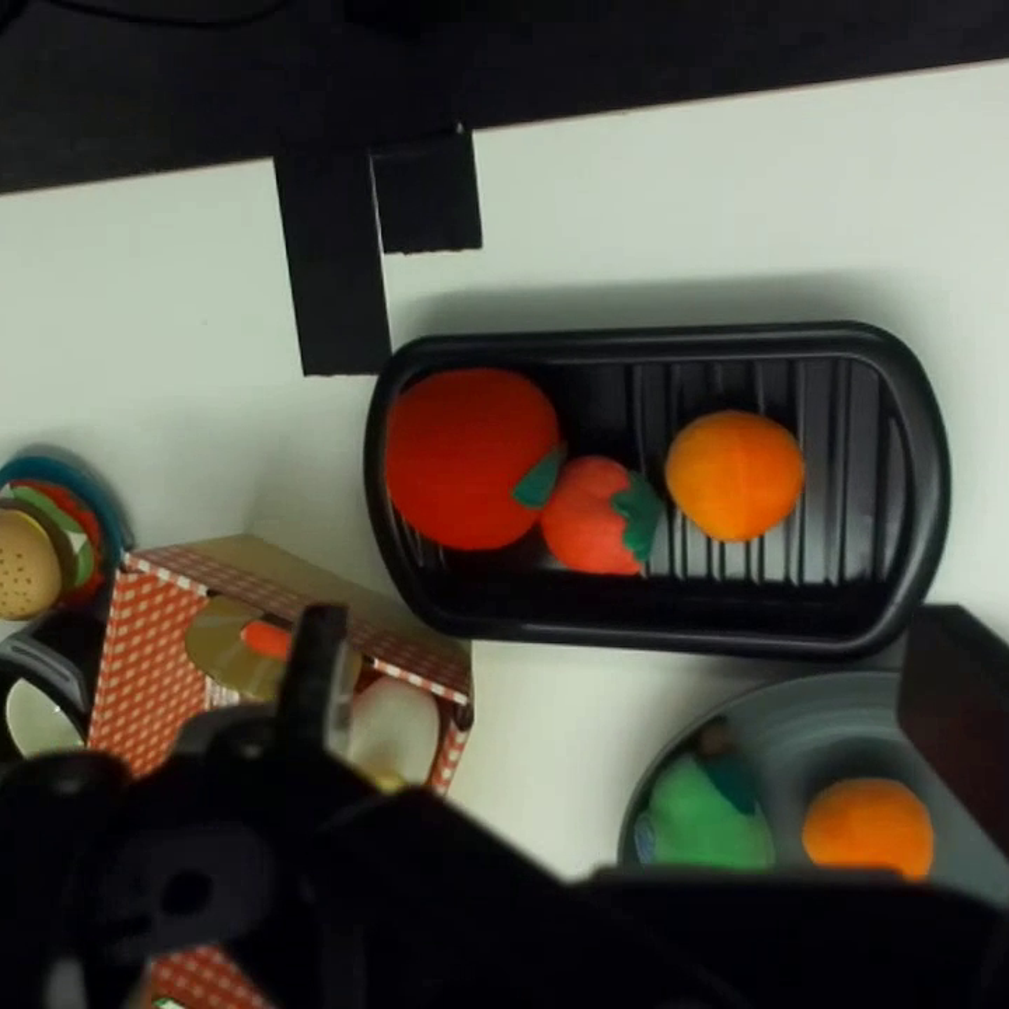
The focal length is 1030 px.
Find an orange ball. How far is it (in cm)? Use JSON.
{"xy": [735, 467], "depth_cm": 44.3}
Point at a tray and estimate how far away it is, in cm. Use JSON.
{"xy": [803, 593], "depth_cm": 48.2}
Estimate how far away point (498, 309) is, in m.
0.487
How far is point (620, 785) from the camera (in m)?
0.565
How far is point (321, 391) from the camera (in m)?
0.530
